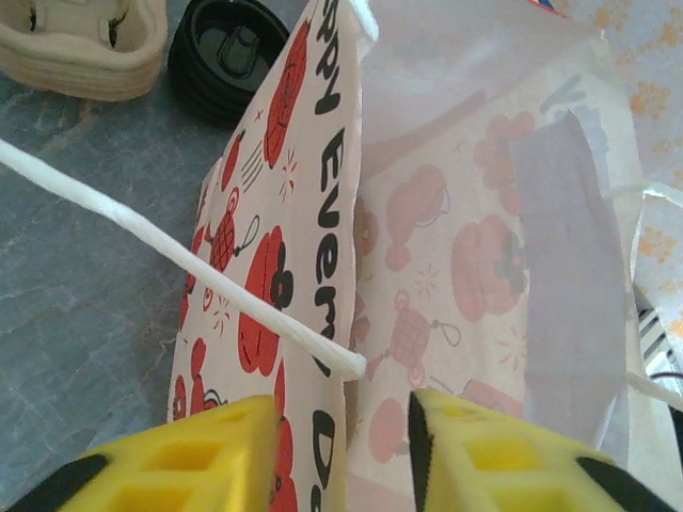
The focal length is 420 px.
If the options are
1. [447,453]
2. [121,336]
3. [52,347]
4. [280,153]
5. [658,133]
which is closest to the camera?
[447,453]

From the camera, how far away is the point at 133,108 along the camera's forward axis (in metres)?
0.33

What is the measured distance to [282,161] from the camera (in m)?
0.14

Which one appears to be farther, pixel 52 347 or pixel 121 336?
pixel 121 336

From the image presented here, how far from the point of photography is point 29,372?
0.26m

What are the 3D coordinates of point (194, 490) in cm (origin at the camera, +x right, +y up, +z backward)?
(-1.9, -3.1, -5.6)

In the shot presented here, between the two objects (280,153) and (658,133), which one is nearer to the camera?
(280,153)

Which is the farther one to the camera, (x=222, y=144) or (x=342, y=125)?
(x=222, y=144)

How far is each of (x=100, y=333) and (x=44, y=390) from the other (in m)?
0.05

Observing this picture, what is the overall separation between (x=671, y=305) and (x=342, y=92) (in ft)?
2.59

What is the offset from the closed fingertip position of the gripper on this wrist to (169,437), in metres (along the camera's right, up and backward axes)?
(-0.030, 0.004, 0.022)

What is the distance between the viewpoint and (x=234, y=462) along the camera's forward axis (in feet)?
0.21

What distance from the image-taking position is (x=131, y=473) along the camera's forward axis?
0.199 feet

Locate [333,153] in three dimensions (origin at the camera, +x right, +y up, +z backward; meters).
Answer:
(-0.001, 0.026, -0.104)

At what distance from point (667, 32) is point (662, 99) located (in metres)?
0.09

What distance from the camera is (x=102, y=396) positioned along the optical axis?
0.920 ft

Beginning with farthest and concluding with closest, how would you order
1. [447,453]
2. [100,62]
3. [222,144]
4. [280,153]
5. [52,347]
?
[222,144]
[52,347]
[100,62]
[280,153]
[447,453]

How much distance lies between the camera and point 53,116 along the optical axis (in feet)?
0.98

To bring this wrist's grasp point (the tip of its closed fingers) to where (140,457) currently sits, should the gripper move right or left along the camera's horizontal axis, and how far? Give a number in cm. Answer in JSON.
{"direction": "left", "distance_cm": 3.2}

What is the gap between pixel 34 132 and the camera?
29.2 cm

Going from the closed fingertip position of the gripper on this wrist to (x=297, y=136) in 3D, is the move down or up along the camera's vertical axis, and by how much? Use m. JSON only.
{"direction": "up", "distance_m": 0.072}

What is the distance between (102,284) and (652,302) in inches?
31.40

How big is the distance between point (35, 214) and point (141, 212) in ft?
0.22

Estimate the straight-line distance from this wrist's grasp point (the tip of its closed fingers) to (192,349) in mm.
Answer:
150

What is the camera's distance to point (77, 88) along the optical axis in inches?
10.39

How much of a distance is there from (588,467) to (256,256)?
0.362ft

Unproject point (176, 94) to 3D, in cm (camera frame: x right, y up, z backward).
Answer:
(-13.4, 13.6, -35.0)
